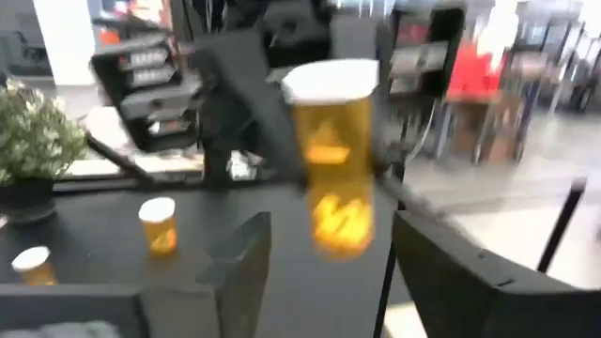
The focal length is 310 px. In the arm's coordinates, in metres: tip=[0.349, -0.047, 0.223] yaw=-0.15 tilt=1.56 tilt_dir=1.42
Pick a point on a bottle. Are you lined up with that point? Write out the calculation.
Bottle: pixel (331, 160)
Where the gripper would land if lowered straight down: (331, 222)
Offset right in the image ≈ -0.003 m
Offset up in the image ≈ -0.012 m (measured in the arm's xy plane; from this camera angle, the point appears above the landing spot)
Image right, in the arm's axes = (cos(yaw), sin(yaw)) = (cos(-0.15), sin(-0.15)) = (0.989, -0.149)
Image up, in the arm's axes = (-sin(yaw), cos(yaw)) = (0.149, 0.989)
Move = offset right × image right + offset up × image up = -0.003 × (0.989, -0.149) + (-0.012) × (0.149, 0.989) = (-0.005, -0.011) m
Goal = tip + move = (0.349, -0.047) + (-0.005, -0.011) = (0.344, -0.058) m
Length of the move = √((-0.005)² + (-0.011)²) = 0.012 m
Lined up (within 0.02 m)? 0.012 < 0.02, so yes
